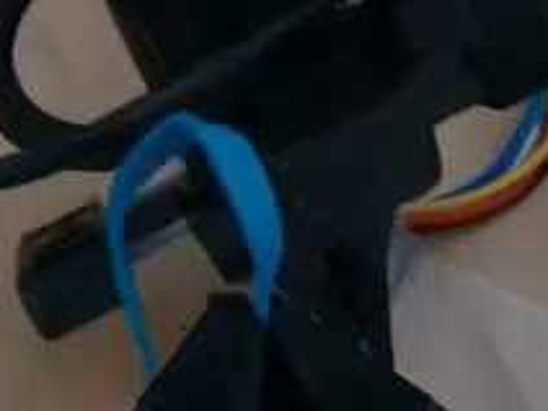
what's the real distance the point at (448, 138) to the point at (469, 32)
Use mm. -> 149mm.
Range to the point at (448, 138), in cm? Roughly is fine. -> 38cm.
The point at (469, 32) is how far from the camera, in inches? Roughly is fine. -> 9in.
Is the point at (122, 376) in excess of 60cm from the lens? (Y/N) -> N.
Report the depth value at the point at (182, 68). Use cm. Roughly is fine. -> 22cm.
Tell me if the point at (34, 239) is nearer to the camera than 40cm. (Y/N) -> Y.
